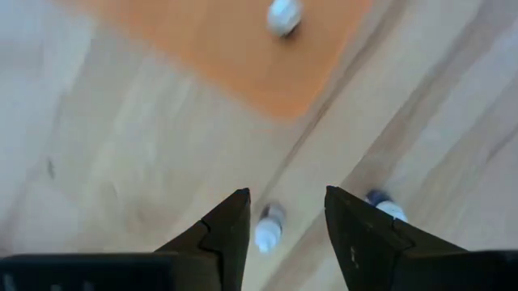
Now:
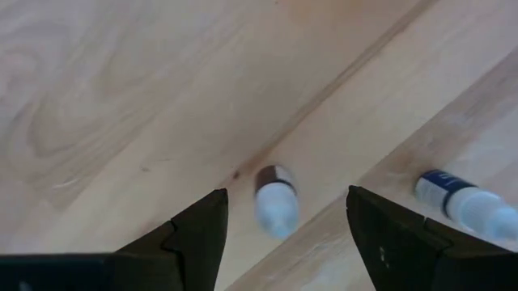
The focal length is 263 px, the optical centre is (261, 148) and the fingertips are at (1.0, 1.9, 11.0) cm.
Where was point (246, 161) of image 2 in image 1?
[255, 202]
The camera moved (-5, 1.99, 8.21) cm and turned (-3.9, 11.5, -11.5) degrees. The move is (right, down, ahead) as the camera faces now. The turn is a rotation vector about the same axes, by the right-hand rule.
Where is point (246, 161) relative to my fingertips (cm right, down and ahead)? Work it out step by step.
Same point in image 1: (255, 202)
Lens distortion: small
Without the rotation = (255, 202) rotated by (3.9, -11.5, 11.5) degrees = (193, 177)
Disparity in x = 193 − 246 = -53 px
Pixels from centre = 193 − 261 = -68 px
Depth = (focal length × move right − pixels from centre × move ahead) / disparity = (263 × (-5) − (-68) × 8.21) / (-53) = (-1315 − (-558.28)) / (-53) = -756.72 / (-53) = 14.3 cm
Right of the camera = (x − centre x) × depth / focal length = (246 − 261) × 14.3 / 263 = -0.8 cm
Down from the camera = (y − centre y) × depth / focal length = (161 − 148) × 14.3 / 263 = 0.7 cm
Offset = (right, down, depth) − fingertips = (-0.8, 0.7, 14.3) − (1.0, 1.9, 11.0) = (-1.8, -1.2, 3.3) cm
If I closed now, would that point be between the fingertips? no
